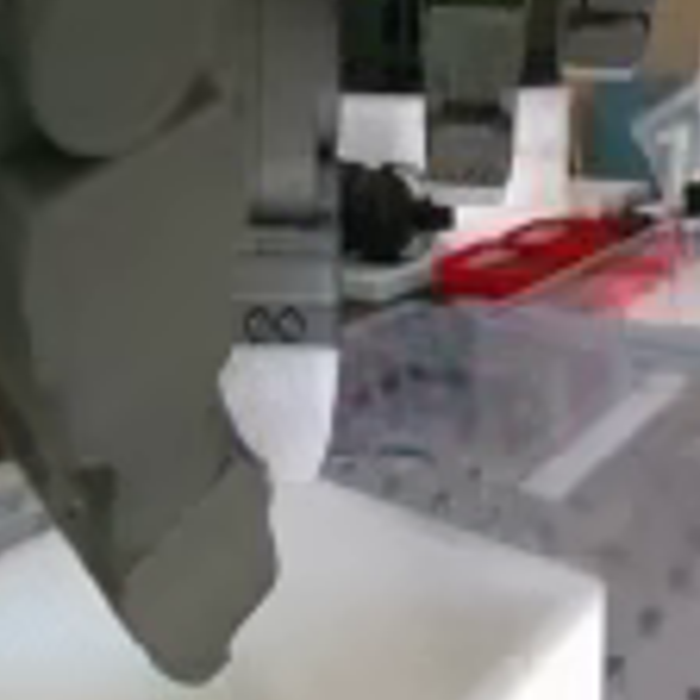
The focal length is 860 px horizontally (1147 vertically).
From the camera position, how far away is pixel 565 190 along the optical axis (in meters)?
1.398

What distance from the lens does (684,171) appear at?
1.164 m

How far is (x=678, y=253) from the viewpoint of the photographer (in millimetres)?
412

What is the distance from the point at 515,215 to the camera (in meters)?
1.314

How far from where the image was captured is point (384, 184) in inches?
39.79

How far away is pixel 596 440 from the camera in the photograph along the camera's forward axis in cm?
34.1
